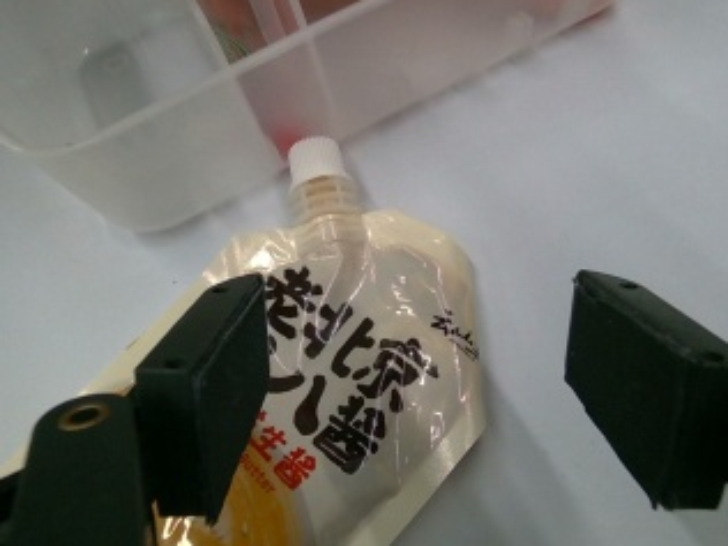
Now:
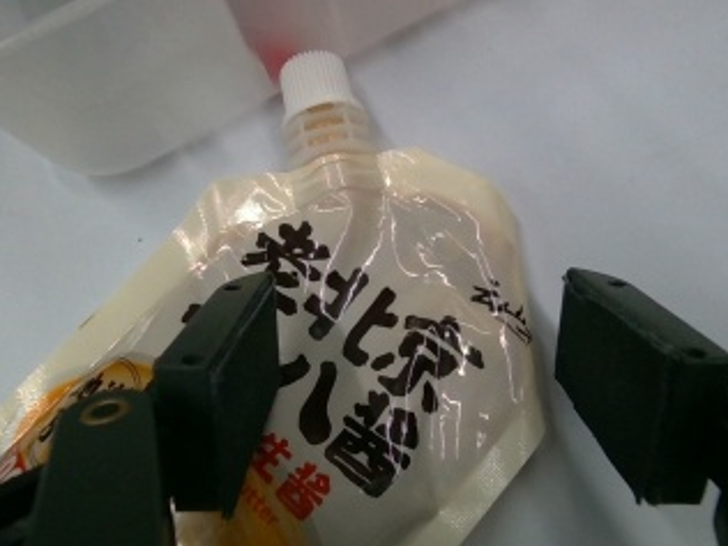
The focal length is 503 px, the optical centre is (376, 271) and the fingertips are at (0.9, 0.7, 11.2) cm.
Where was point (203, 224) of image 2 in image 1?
[225, 269]
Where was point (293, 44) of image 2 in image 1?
[299, 130]
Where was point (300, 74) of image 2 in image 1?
[303, 154]
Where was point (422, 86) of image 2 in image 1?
[402, 160]
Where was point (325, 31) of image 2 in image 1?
[325, 119]
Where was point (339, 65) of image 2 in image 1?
[334, 146]
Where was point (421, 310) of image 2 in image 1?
[392, 334]
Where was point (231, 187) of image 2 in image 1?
[248, 240]
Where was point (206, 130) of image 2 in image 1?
[230, 196]
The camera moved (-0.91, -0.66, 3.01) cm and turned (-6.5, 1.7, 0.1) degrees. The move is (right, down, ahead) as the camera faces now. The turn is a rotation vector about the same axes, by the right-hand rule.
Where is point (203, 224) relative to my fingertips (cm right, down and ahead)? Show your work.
In image 1: (225, 269)
Lens distortion: small, but the shift is too small to rely on once the turn is undone
Depth: about 11.7 cm
Right of the camera = (x - centre x) * depth / focal length = (203 - 376) * 11.7 / 503 = -4.0 cm
Down from the camera = (y - centre y) * depth / focal length = (224 - 271) * 11.7 / 503 = -1.1 cm
Offset = (right, down, depth) - fingertips = (-4.0, -1.1, 11.7) - (0.9, 0.7, 11.2) = (-4.9, -1.8, 0.5) cm
Between the fingers? maybe
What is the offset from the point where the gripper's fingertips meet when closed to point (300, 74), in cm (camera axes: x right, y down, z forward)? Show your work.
In image 1: (303, 154)
Lens distortion: small
Corrected for the turn = (303, 154) rotated by (6.5, -1.7, -0.1) degrees = (285, 91)
Disparity in y = 91 - 74 = 17 px
Pixels from centre = 91 - 271 = -180 px
Depth = (focal length * move down - pixels from centre * move ahead) / disparity = (503 * (-0.66) - (-180) * 3.01) / 17 = (-331.98 - (-541.8)) / 17 = 209.82 / 17 = 12.3 cm
Right of the camera = (x - centre x) * depth / focal length = (300 - 376) * 12.3 / 503 = -1.9 cm
Down from the camera = (y - centre y) * depth / focal length = (74 - 271) * 12.3 / 503 = -4.8 cm
Offset = (right, down, depth) - fingertips = (-1.9, -4.8, 12.3) - (0.9, 0.7, 11.2) = (-2.8, -5.5, 1.1) cm
Between the fingers? no
